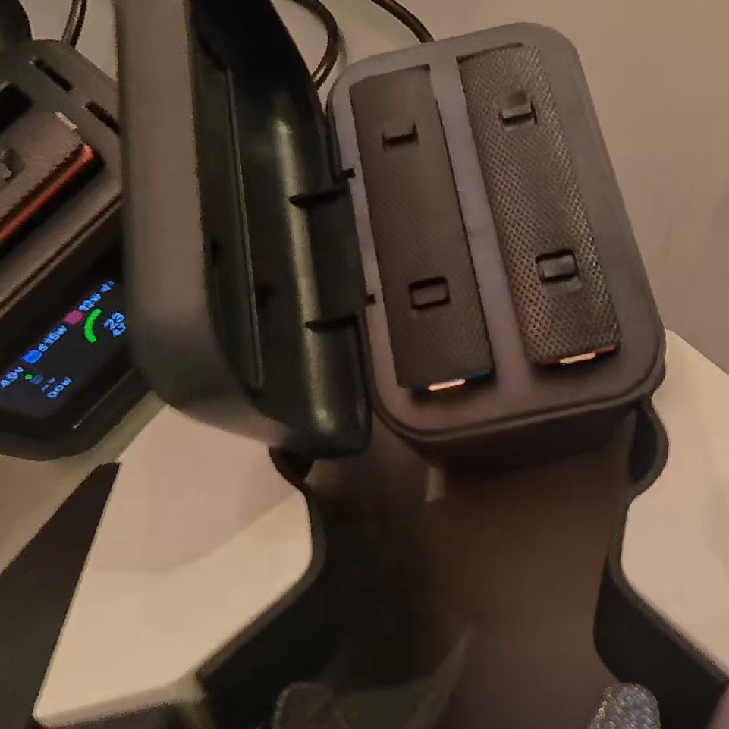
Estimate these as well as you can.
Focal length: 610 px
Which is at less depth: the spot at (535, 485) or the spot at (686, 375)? The spot at (686, 375)
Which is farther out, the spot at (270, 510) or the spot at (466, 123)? The spot at (466, 123)
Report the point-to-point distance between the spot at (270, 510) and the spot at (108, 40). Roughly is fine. ~18 centimeters
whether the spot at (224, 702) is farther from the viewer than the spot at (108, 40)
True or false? False
